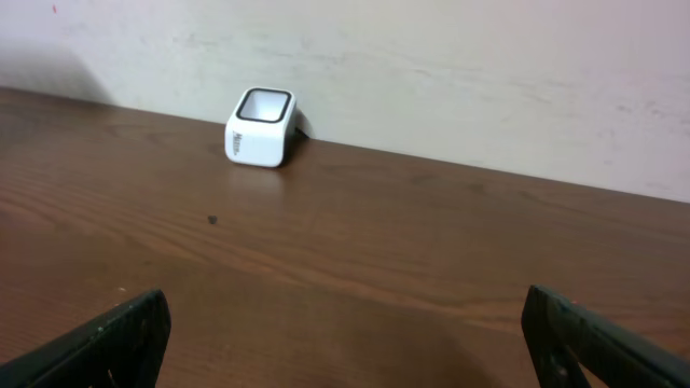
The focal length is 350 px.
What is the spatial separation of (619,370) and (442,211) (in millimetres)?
403

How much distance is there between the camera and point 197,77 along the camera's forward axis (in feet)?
2.033

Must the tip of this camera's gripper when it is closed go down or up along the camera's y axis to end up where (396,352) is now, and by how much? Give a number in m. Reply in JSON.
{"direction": "down", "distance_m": 0.091}

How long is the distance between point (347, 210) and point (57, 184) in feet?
1.201

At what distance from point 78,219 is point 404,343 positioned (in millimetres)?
367

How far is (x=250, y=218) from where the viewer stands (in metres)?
0.409

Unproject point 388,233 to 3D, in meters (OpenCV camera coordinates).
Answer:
(0.054, 0.047, 0.406)

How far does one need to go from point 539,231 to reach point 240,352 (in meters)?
0.373

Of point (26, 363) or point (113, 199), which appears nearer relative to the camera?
point (26, 363)

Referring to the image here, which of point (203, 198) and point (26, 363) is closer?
point (26, 363)

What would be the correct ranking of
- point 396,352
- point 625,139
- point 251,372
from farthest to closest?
1. point 625,139
2. point 396,352
3. point 251,372

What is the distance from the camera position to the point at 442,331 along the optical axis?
0.293m

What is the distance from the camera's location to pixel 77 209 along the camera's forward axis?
0.396m

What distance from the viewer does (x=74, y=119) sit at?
24.32 inches

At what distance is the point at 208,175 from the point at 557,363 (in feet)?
1.551

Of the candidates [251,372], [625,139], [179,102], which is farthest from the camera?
[179,102]

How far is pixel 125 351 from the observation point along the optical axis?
0.264ft

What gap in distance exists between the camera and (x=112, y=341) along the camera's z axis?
0.252 ft

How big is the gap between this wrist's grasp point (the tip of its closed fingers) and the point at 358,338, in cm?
20.4

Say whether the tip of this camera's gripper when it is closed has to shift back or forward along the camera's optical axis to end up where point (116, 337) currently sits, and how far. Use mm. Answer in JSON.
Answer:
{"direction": "back", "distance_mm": 17}

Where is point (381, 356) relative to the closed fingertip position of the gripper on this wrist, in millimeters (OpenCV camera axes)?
(30, 91, 174)

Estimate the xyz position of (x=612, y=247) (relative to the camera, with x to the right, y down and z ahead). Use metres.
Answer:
(0.328, 0.066, 0.418)

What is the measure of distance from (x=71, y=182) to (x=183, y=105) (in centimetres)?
26.5

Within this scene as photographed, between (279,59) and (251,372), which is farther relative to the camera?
(279,59)

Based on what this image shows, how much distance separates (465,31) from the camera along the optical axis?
0.491 m

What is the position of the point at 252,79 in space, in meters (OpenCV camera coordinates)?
(-0.153, -0.194, 0.598)

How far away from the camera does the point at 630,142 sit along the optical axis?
512 mm
